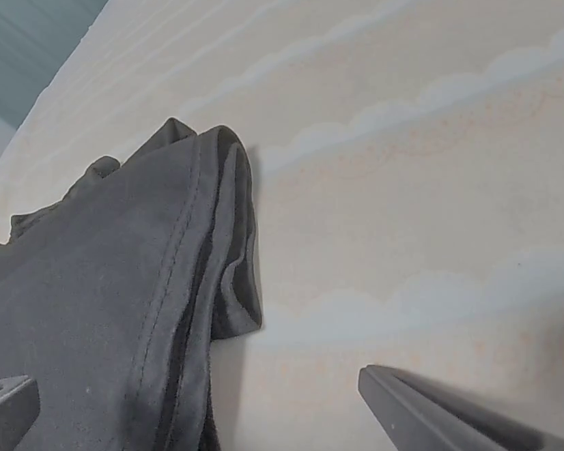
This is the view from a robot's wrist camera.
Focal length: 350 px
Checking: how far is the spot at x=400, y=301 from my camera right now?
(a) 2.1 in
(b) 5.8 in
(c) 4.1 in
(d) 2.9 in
c
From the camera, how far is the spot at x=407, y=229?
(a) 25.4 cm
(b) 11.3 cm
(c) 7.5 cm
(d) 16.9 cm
b
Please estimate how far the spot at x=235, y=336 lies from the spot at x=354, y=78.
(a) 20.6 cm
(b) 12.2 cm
b
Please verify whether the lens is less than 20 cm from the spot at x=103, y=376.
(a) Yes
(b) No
a
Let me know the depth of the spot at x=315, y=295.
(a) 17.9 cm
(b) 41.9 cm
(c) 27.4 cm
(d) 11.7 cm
d
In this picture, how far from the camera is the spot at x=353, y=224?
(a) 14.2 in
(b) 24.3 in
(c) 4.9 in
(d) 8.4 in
c
